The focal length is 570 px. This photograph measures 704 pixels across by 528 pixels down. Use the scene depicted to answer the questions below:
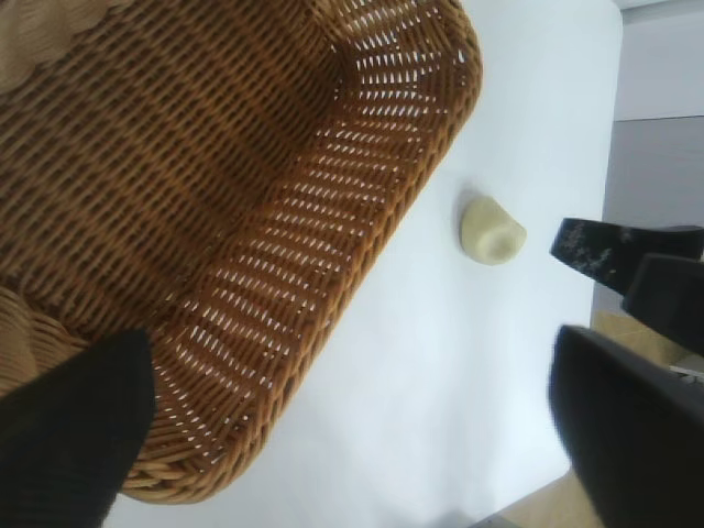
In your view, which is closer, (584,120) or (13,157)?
(13,157)

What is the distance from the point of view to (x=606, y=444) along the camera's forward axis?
10.3cm

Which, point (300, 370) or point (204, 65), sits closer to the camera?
point (300, 370)

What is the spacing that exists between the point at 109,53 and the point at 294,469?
0.282 metres

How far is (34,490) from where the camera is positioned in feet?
0.267

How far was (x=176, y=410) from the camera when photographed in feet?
0.817

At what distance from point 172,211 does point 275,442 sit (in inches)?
6.95

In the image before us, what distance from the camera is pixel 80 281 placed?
258 mm

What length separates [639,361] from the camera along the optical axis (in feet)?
0.335

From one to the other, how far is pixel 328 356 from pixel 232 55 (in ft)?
0.691

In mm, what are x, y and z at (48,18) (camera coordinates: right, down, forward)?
(-121, -90, 223)

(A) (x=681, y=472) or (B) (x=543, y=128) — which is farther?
(B) (x=543, y=128)

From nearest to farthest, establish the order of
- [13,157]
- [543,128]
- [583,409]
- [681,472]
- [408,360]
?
[681,472]
[583,409]
[13,157]
[408,360]
[543,128]

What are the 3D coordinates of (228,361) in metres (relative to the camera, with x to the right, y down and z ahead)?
(-0.061, 0.053, 0.266)

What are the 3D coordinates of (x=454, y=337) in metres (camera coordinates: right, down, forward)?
(0.085, 0.078, 0.504)

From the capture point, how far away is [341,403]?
0.416m

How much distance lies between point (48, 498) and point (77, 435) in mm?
11

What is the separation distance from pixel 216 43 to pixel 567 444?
0.829ft

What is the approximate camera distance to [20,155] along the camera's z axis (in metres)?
0.235

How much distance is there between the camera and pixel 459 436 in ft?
1.728

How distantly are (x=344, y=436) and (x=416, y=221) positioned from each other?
6.78 inches

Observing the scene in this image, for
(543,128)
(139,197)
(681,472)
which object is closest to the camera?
(681,472)

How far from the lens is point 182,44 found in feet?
0.916
